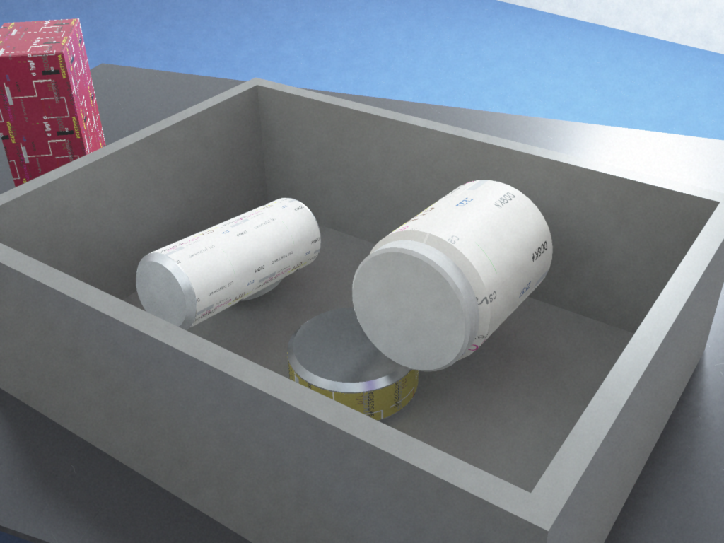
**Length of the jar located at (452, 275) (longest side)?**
14 centimetres

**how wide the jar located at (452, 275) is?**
8 centimetres

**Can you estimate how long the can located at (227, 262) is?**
14 centimetres

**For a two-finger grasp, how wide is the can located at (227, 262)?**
5 centimetres

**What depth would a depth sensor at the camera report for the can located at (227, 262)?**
51 centimetres

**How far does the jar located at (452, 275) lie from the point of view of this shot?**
44 centimetres

